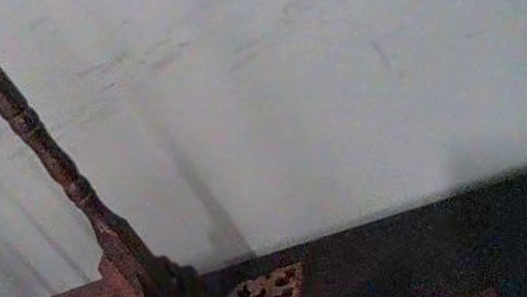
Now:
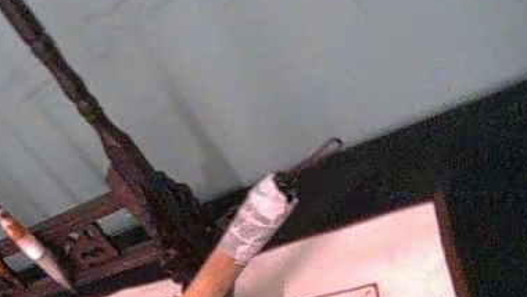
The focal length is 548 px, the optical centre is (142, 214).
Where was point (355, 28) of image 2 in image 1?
[386, 92]
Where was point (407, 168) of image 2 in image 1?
[445, 253]
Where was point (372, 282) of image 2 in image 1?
out of view
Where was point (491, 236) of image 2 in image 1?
out of view
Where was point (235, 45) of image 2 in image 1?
[248, 106]
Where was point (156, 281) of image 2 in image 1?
out of view
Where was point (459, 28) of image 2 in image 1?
[506, 95]
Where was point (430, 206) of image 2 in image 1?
out of view
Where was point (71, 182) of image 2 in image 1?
[65, 244]
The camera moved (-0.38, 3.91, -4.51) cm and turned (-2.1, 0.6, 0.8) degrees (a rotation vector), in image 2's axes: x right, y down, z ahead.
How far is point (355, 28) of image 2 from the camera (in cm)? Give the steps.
Same point in image 1: (386, 92)
Lens distortion: small
Without the rotation = (386, 92) rotated by (2.1, -0.6, -0.8) degrees = (379, 68)
Shift in y = 68 − 28 = 40 px
Pixels from centre = 68 − 214 = -146 px
Depth = (focal length × move down − pixels from centre × move ahead) ÷ shift = (548 × 3.91 − (-146) × (-4.51)) ÷ 40 = (2142.68 − 658.46) ÷ 40 = 1484.22 ÷ 40 = 37.1 cm
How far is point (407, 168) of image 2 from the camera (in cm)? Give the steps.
Same point in image 1: (445, 253)
Lens distortion: small
Without the rotation = (445, 253) rotated by (2.1, -0.6, -0.8) degrees = (437, 229)
Shift in y = 229 − 168 = 61 px
Pixels from centre = 229 − 214 = 15 px
Depth = (focal length × move down − pixels from centre × move ahead) ÷ shift = (548 × 3.91 − 15 × (-4.51)) ÷ 61 = (2142.68 − (-67.65)) ÷ 61 = 2210.33 ÷ 61 = 36.2 cm
